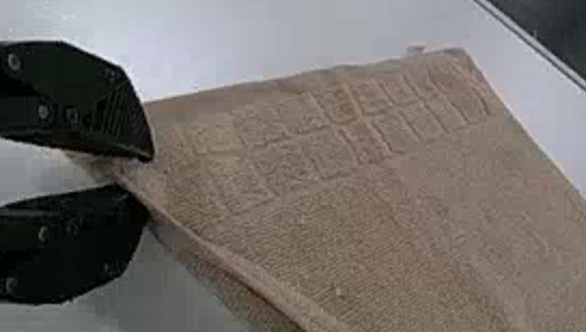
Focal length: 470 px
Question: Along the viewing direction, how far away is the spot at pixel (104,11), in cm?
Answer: 25.6 centimeters

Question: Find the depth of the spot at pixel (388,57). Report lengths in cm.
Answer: 34.9 centimeters

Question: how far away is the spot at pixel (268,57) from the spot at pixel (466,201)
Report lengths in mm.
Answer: 156 millimeters

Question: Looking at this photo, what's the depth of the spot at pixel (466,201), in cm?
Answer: 29.5 centimeters

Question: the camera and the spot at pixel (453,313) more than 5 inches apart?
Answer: yes

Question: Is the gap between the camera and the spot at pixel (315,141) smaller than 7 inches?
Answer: no

